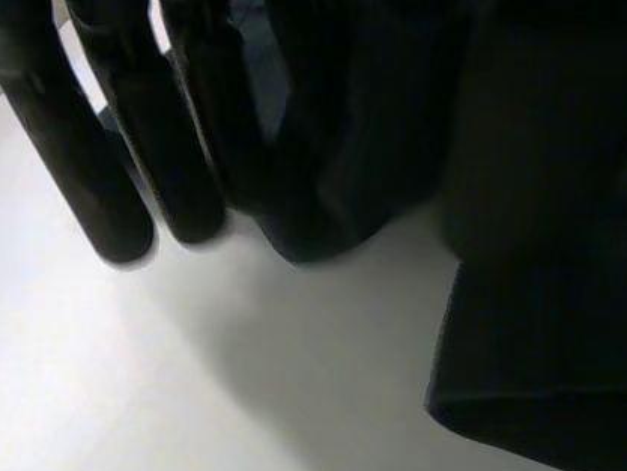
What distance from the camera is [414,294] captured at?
0.166 m

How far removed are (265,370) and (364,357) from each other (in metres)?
0.033

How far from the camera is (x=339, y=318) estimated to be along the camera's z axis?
0.175 meters

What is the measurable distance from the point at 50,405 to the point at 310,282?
0.392ft

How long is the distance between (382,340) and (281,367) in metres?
0.032

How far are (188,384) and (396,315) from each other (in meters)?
0.074

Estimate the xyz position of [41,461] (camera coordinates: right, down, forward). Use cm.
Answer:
(-10.0, 8.3, 20.7)

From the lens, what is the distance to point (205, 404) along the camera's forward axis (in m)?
0.181

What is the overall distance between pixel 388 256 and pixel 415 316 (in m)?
0.024

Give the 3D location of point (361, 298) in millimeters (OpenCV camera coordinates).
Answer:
(14, 19, 174)

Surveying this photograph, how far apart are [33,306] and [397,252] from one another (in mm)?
195

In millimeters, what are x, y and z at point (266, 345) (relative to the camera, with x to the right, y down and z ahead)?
(-15, 34, 183)

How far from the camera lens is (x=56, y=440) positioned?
209 mm

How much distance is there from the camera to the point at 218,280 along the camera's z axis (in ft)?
0.708

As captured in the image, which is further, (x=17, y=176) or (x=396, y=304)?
(x=17, y=176)

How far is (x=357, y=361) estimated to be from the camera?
0.162m

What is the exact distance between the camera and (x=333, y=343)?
170mm

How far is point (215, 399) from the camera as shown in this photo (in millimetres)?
180

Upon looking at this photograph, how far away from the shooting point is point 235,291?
0.207m
